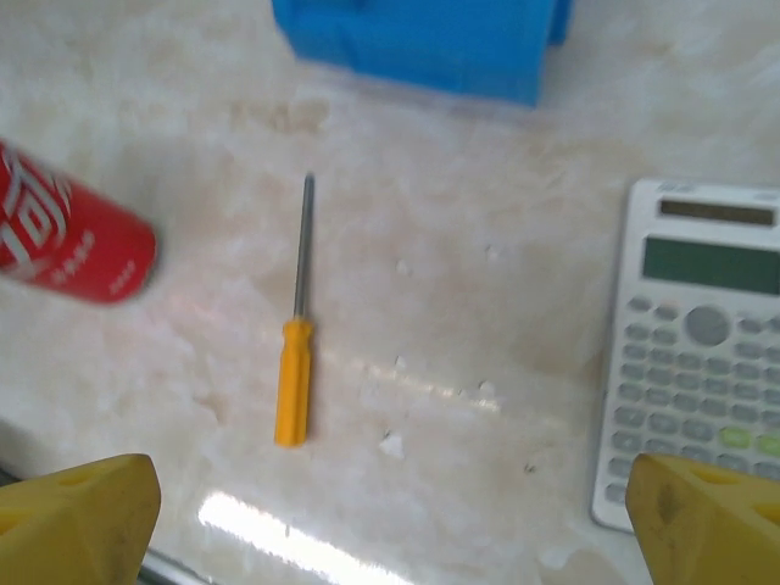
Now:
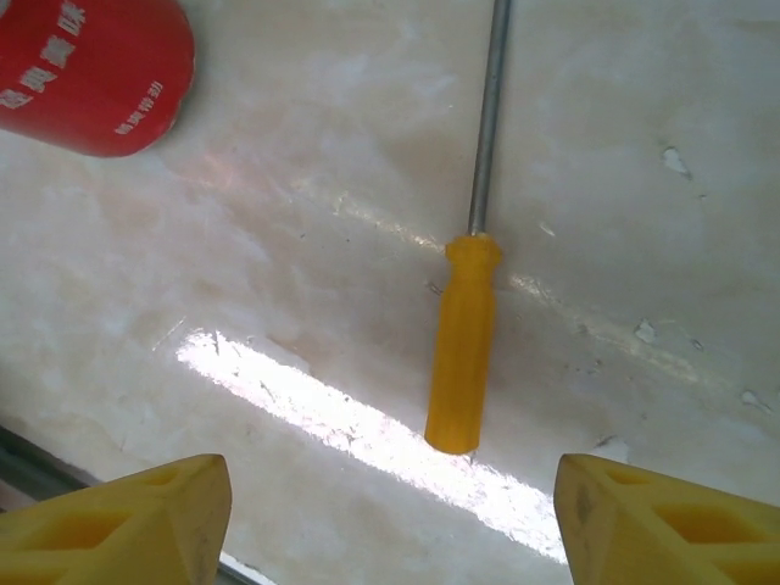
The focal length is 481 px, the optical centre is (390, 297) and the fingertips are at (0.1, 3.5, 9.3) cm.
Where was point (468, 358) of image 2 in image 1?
[291, 386]
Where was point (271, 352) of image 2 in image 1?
[194, 408]
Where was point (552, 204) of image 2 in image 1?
[343, 300]
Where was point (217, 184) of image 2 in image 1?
[167, 314]
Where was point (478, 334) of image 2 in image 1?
[297, 372]
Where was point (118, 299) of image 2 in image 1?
[109, 389]
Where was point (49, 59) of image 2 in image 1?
[77, 259]
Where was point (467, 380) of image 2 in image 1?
[292, 402]
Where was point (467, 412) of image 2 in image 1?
[293, 421]
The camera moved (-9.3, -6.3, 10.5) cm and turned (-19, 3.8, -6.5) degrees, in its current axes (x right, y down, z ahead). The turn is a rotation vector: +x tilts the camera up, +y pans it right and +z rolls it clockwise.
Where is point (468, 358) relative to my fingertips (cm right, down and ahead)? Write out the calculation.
Same point in image 1: (291, 386)
Lens distortion: small
Without the rotation = (291, 386) rotated by (19, -3.8, 6.5) degrees = (257, 212)
Shift in x = 257 - 468 = -211 px
Pixels from centre = 257 - 390 = -133 px
Depth = (focal length * move right - pixels from centre * move ahead) / shift = (481 * (-9.3) - (-133) * 10.5) / (-211) = (-4473.3 - (-1396.5)) / (-211) = -3076.8 / (-211) = 14.6 cm
Right of the camera = (x - centre x) * depth / focal length = (468 - 390) * 14.6 / 481 = 2.4 cm
Down from the camera = (y - centre y) * depth / focal length = (358 - 297) * 14.6 / 481 = 1.9 cm
Offset = (right, down, depth) - fingertips = (2.4, 1.9, 14.6) - (0.1, 3.5, 9.3) = (2.3, -1.6, 5.3) cm
Would closing now pinch that exact spot? no
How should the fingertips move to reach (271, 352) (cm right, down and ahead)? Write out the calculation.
Same point in image 1: (194, 408)
Lens distortion: small
Without the rotation = (194, 408) rotated by (19, -3.8, 6.5) degrees = (156, 222)
Shift in y = 222 - 352 = -130 px
Pixels from centre = 222 - 297 = -75 px
Depth = (focal length * move down - pixels from centre * move ahead) / shift = (481 * (-6.3) - (-75) * 10.5) / (-130) = (-3030.3 - (-787.5)) / (-130) = -2242.8 / (-130) = 17.3 cm
Right of the camera = (x - centre x) * depth / focal length = (271 - 390) * 17.3 / 481 = -4.3 cm
Down from the camera = (y - centre y) * depth / focal length = (352 - 297) * 17.3 / 481 = 2.0 cm
Offset = (right, down, depth) - fingertips = (-4.3, 2.0, 17.3) - (0.1, 3.5, 9.3) = (-4.4, -1.5, 8.0) cm
Would closing now pinch that exact spot? no
